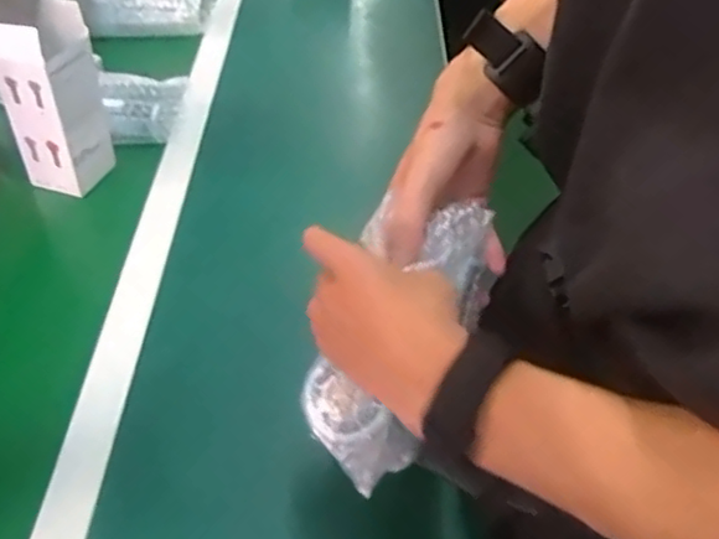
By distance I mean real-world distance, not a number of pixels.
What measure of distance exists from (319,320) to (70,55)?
0.457 metres

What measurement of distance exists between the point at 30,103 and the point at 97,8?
0.386 metres

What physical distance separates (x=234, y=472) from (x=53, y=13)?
0.485 m

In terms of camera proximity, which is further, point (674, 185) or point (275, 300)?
point (275, 300)

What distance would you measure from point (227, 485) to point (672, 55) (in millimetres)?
426

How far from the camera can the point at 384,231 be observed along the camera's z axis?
0.484m

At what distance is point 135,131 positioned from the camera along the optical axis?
0.849 meters

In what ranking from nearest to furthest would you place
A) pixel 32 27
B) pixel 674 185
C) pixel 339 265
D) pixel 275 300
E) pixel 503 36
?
pixel 674 185 < pixel 339 265 < pixel 503 36 < pixel 32 27 < pixel 275 300

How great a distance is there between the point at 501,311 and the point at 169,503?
278 mm

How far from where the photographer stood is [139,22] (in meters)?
1.041

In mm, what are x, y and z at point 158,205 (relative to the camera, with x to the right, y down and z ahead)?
(-217, -69, 769)

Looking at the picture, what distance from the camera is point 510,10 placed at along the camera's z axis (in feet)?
1.611

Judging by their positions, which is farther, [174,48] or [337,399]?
[174,48]

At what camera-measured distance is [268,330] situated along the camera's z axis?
2.378 feet

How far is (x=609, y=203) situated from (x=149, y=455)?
15.25 inches

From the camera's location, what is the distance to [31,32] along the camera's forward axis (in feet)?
2.197

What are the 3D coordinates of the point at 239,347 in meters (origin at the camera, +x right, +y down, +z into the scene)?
(-0.114, 0.074, 0.689)

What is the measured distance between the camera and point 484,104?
50.5 cm

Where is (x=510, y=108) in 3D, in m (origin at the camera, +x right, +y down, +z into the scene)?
(0.097, -0.107, 0.514)

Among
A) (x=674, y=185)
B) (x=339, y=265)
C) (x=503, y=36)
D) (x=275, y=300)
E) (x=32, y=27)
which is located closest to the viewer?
(x=674, y=185)

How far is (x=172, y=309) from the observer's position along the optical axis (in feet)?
2.196

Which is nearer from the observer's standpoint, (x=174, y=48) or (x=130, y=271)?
(x=130, y=271)

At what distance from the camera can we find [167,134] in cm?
84.3
